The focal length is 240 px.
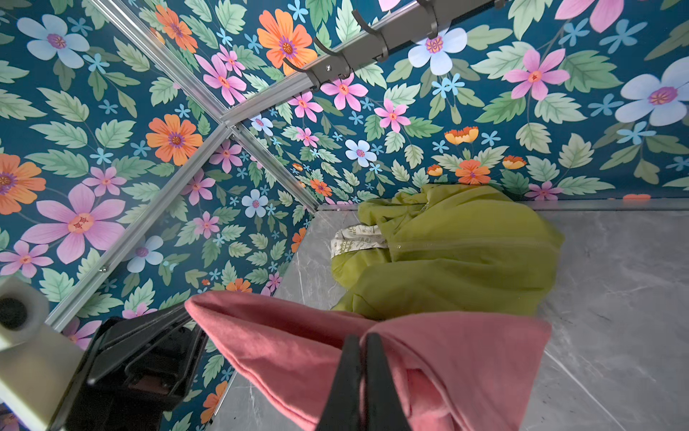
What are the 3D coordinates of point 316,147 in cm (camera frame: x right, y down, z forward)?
(-12.1, -15.7, 66.9)

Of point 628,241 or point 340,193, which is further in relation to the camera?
point 340,193

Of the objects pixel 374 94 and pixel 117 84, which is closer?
pixel 374 94

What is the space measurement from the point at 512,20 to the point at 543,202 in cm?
34.4

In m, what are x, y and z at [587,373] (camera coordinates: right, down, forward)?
(0.311, 0.213, 0.330)

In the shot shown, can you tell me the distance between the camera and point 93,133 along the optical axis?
0.512 m

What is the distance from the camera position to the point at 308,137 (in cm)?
64.8

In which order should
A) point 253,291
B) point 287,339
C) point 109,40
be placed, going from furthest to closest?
point 253,291 → point 109,40 → point 287,339

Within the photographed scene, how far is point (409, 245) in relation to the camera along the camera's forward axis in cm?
50.0

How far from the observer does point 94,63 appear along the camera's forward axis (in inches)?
20.14

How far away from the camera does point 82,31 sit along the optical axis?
0.497 meters

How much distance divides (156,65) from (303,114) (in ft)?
1.240

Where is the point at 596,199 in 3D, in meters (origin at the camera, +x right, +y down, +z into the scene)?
(0.446, -0.016, 0.455)

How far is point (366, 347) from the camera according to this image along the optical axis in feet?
0.281

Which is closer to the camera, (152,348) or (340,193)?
(152,348)

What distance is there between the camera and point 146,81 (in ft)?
1.888

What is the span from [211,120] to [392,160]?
20.76 inches

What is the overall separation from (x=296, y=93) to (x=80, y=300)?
1.887 ft

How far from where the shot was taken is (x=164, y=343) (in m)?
0.190

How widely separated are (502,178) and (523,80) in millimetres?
202

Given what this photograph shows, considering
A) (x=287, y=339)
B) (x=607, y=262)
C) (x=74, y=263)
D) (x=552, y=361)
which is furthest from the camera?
(x=74, y=263)

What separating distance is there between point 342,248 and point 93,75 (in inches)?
25.40

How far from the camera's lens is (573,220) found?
0.443 metres
